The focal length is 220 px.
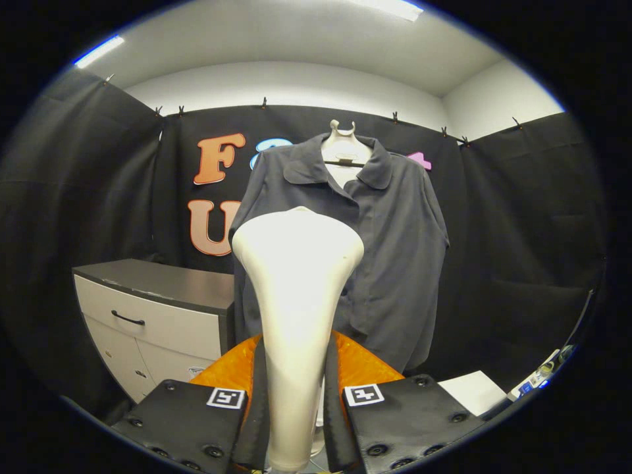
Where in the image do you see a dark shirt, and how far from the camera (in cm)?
(369,243), 43.8 cm

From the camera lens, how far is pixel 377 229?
0.44 metres

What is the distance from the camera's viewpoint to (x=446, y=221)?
1.13 metres

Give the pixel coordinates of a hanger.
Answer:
[343, 147]

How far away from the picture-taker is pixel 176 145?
1047 millimetres

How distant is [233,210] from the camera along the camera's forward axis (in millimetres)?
1072

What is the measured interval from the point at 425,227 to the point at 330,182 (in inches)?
9.33

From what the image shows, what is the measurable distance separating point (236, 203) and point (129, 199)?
645 mm

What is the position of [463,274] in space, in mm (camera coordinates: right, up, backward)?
(934, -251, -1107)

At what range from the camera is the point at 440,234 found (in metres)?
0.41

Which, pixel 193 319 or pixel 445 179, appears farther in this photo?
pixel 445 179

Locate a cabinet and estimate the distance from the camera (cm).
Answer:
[159, 316], 37.3 cm

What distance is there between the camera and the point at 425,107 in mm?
1405

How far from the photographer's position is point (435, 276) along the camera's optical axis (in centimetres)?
40.3

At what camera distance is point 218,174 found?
1.06 meters

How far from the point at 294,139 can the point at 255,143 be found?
22.7cm

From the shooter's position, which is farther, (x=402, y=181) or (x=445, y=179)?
(x=445, y=179)

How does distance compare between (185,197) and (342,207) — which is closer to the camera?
(342,207)

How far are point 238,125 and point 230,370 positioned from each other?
1388 mm

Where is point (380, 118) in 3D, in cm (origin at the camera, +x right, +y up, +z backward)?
(44.9, 89.5, -117.9)
